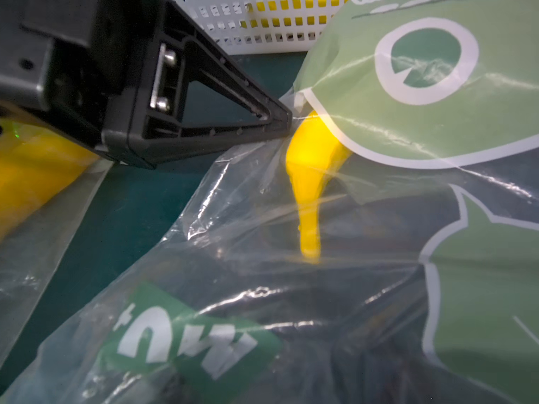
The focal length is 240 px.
Question: how much sideways and how much vertical for the gripper to target the white basket @ (250, 27)
A: 4.3 centimetres to the right, then 12.6 centimetres down
B: 4.3 centimetres to the left, then 12.6 centimetres down
C: 4.3 centimetres to the right, then 12.6 centimetres up
D: 4.3 centimetres to the left, then 12.6 centimetres up
Answer: D

Question: Robot, how far forward along the gripper's axis is the white basket @ (250, 27) from your fingertips?
A: 21.2 centimetres
B: 11.6 centimetres
C: 6.3 centimetres
Answer: A

